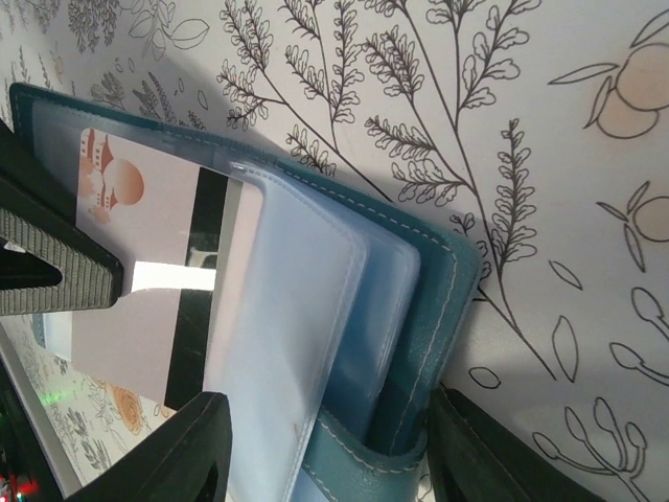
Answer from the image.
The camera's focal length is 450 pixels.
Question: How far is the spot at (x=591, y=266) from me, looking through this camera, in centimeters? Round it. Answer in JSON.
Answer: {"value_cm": 7}

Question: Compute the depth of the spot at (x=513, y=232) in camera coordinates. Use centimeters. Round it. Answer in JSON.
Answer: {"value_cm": 8}

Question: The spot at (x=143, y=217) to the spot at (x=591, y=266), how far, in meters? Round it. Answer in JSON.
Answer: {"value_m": 0.11}

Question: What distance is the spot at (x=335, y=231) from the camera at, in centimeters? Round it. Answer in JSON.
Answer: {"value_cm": 9}

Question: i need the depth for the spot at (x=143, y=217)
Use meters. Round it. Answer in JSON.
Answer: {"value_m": 0.13}

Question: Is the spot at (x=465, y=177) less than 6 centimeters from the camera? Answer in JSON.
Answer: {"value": false}

